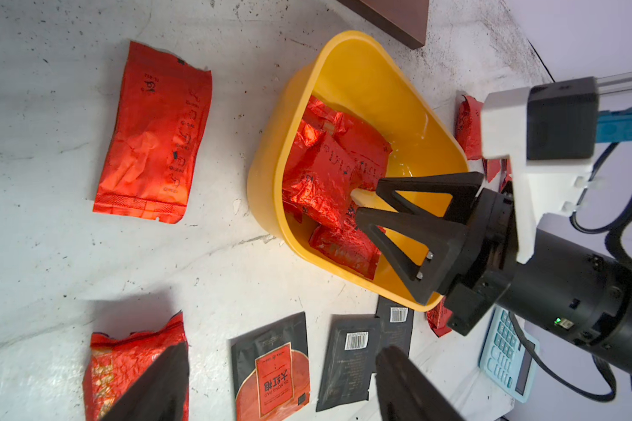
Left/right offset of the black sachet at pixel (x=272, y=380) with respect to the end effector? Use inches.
Left 0.5 inches
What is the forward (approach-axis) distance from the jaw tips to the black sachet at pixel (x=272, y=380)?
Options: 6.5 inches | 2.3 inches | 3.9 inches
3.9 inches
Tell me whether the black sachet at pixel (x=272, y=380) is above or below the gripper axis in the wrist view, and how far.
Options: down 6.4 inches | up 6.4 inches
down 6.4 inches
